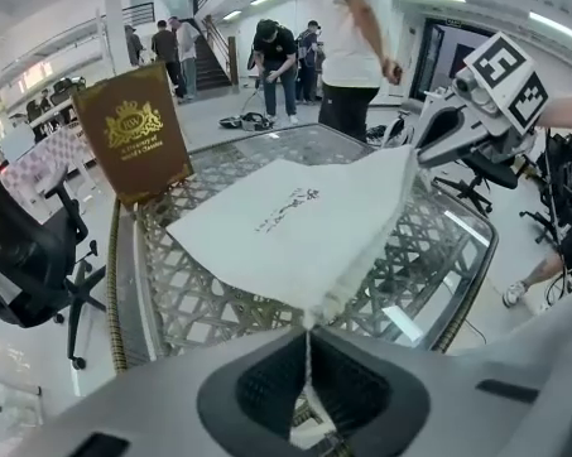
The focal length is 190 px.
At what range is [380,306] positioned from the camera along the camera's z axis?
0.198 meters

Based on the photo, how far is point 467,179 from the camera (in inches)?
64.40

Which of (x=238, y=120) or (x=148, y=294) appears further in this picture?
(x=238, y=120)

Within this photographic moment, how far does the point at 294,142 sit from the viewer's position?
0.508 m

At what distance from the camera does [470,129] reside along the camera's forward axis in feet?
0.490

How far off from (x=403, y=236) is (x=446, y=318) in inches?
5.52

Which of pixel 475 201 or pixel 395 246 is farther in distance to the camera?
pixel 475 201

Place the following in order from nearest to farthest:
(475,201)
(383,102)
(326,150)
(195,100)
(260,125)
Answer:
(326,150)
(475,201)
(260,125)
(195,100)
(383,102)

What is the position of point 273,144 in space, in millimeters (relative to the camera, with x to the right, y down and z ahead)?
(-37, -229, 497)

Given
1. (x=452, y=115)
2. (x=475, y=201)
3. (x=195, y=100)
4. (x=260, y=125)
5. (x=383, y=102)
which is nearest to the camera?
(x=452, y=115)

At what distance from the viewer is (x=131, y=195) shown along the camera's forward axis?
1.045 ft

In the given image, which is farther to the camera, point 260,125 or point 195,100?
point 195,100

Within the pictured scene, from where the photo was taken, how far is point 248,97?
131.21 inches

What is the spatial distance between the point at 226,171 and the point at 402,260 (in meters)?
0.387

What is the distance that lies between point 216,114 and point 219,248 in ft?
12.662

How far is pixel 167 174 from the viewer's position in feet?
1.149

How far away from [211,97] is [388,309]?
4.225 m

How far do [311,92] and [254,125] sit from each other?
7.082 feet

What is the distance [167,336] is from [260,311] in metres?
0.111

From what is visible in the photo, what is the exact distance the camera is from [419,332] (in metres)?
0.169

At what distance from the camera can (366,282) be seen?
0.222m

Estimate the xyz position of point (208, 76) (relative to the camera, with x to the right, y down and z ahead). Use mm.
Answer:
(-2063, -3905, 4056)

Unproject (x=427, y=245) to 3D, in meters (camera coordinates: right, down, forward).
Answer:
(0.224, 0.027, 0.255)
